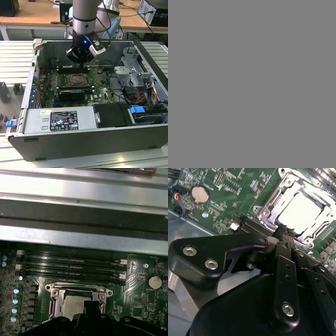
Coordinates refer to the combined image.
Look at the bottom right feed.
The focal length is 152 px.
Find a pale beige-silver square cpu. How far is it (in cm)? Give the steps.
Position in the image: (302, 210)
Edges: (287, 204), (312, 224)
Span in the image = √((312 - 287)² + (224 - 204)²) = 32 px
True span ≈ 4.1 cm
Depth = focal length × true span / span in the image = 152 × 4.1 / 32 = 19.5 cm
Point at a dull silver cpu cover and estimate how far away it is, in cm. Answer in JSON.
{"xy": [330, 210], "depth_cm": 18.8}
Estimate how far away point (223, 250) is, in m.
0.082
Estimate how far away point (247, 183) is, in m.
0.178
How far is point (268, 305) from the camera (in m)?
0.068
